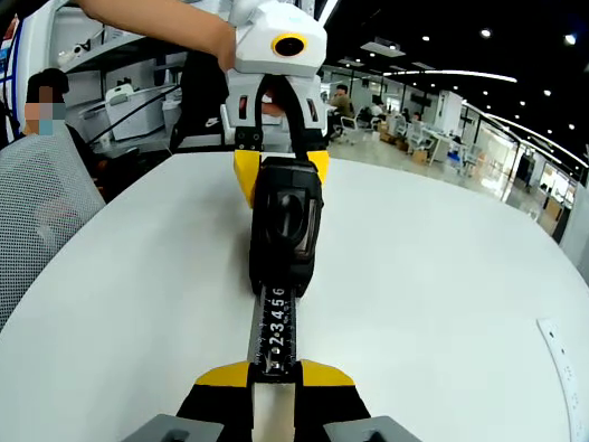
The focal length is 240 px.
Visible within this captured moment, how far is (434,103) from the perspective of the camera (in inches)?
180.07

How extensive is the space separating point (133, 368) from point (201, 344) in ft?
0.162

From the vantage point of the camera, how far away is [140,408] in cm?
7.8

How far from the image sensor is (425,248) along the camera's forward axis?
0.244 m

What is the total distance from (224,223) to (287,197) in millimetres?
128

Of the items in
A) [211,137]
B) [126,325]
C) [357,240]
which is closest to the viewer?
[126,325]

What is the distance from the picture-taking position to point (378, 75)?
186.23 inches

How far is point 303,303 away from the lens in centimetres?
16.5

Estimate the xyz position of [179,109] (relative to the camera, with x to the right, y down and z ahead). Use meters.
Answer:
(-0.579, -0.600, 1.030)

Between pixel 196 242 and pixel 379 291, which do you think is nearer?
pixel 379 291

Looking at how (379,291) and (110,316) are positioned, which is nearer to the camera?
(110,316)

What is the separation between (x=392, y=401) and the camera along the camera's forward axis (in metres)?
0.102

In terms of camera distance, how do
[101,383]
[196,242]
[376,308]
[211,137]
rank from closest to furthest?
1. [101,383]
2. [376,308]
3. [196,242]
4. [211,137]

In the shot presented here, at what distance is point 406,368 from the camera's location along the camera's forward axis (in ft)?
0.398

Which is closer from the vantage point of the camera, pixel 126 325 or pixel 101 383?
pixel 101 383

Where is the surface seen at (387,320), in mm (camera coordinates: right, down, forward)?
(71, 72, 156)

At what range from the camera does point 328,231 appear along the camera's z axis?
254 millimetres

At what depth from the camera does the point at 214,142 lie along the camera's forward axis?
99.1 cm

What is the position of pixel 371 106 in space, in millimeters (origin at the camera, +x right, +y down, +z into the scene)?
(1888, -2782, 5054)

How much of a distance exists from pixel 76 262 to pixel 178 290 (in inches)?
5.31

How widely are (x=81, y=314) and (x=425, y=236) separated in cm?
37.1

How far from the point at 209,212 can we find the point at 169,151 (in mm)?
914

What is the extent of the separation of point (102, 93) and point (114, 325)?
231.1cm
